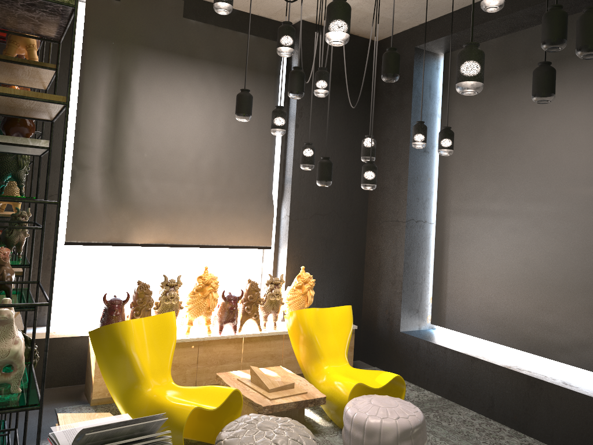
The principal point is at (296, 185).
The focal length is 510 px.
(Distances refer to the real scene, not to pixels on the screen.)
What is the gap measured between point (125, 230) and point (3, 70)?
9.78 feet

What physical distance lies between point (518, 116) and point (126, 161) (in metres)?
3.90

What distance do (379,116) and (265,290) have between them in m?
2.56

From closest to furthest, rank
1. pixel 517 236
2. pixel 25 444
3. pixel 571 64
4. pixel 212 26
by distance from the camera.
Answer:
pixel 25 444 < pixel 571 64 < pixel 517 236 < pixel 212 26

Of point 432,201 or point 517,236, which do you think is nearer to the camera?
point 517,236

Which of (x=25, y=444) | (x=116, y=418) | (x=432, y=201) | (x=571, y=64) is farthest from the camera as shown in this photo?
(x=432, y=201)

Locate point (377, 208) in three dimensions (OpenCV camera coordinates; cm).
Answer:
(97, 28, 616)

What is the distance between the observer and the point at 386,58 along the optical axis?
139 inches

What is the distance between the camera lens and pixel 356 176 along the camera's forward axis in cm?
623

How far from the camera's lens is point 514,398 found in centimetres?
439

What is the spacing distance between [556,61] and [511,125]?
713 millimetres

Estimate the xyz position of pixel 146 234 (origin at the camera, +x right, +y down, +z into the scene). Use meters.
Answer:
(-1.50, 0.50, 5.13)

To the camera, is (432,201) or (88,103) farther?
(432,201)

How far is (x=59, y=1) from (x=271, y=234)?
14.2ft

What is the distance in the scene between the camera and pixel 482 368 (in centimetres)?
470

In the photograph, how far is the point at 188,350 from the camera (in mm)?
4716

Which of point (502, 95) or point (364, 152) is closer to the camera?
point (364, 152)

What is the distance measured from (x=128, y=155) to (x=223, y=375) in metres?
2.27

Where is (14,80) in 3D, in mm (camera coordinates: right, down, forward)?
(-1339, -496, 2430)

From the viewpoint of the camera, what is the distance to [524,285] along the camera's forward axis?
4868 millimetres

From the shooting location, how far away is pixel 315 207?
5.92 m

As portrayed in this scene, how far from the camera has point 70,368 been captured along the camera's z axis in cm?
477

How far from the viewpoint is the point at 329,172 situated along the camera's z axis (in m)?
3.98
